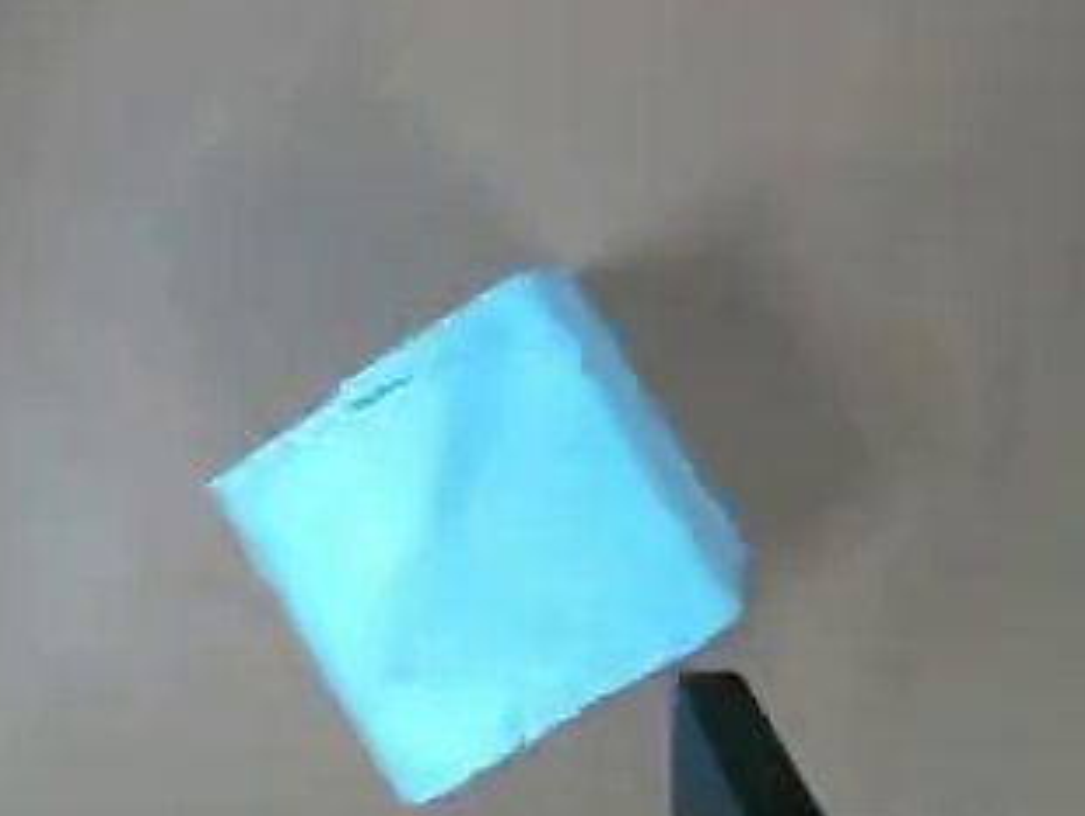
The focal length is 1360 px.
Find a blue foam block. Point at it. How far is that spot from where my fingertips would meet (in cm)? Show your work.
Where the fingertips would meet: pixel (287, 688), depth ≈ 15.6 cm
Blue foam block: pixel (488, 530), depth ≈ 20.5 cm
Ahead = object depth − fingertip depth = 20.5 − 15.6 = 4.9 cm
Right of the fingertips ≈ 2.8 cm
Down from the fingertips ≈ -0.7 cm
Distance = √(ahead² + right² + down²) = √(4.9² + 2.8² + (-0.7)²) = 5.7 cm
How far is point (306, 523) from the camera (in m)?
0.213
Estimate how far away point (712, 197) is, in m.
0.256
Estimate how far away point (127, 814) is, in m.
0.283
